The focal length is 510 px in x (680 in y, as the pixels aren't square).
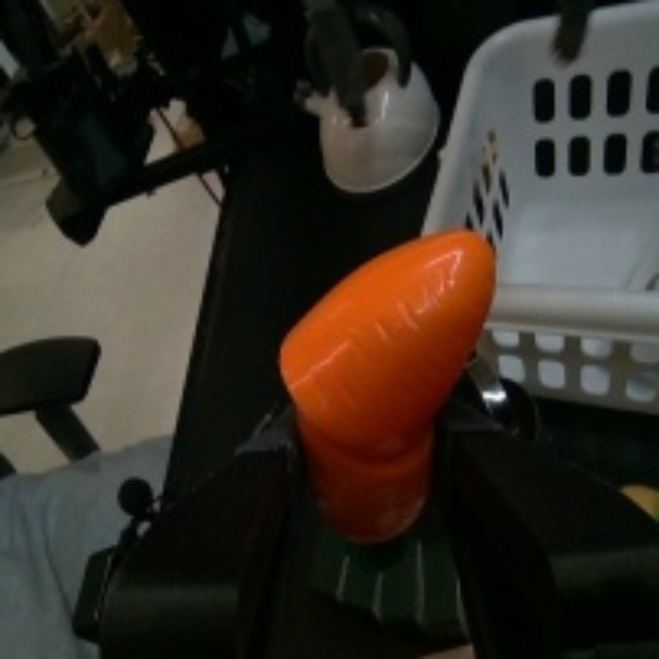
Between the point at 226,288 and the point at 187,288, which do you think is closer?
the point at 226,288

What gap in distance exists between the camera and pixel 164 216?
6.543 ft

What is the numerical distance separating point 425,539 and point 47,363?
58.4cm

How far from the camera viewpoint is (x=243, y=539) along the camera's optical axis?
0.080 meters

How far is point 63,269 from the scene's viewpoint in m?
2.080

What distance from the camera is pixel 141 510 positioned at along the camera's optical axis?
397 mm

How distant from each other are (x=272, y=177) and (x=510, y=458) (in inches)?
21.65

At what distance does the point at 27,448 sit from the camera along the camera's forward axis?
1.621 metres

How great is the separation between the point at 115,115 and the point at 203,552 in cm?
70.6

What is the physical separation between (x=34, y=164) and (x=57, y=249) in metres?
0.860

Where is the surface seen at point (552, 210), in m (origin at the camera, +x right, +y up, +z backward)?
(0.184, 0.073, -0.418)

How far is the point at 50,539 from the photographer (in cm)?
58.4

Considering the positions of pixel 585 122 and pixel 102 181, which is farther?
pixel 102 181

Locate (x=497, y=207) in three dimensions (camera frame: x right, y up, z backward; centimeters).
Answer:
(12.9, 7.0, -39.3)

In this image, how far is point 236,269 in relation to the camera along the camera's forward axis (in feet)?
1.798

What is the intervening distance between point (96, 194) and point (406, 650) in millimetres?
588

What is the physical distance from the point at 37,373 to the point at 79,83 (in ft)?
0.930

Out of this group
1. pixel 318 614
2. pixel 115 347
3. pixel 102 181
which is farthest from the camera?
pixel 115 347

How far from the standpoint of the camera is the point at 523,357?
308 mm

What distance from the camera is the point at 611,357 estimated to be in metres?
0.280

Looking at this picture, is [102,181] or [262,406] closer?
[262,406]

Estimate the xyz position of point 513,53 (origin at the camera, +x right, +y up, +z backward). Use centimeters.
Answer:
(13.2, 14.8, -36.8)

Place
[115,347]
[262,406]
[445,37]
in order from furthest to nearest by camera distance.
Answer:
[115,347] > [445,37] > [262,406]
